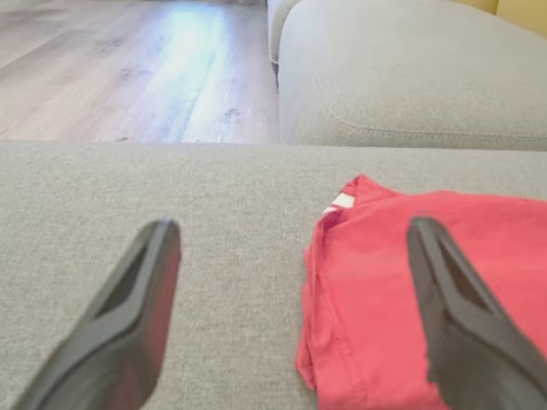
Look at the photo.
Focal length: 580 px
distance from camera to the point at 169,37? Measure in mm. 2640 mm
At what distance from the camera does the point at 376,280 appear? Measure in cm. 25.7 cm
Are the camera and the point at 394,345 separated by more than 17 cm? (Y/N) Y
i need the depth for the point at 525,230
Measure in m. 0.281 m
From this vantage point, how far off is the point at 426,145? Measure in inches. 26.1 in
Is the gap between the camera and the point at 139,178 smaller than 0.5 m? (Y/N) Y
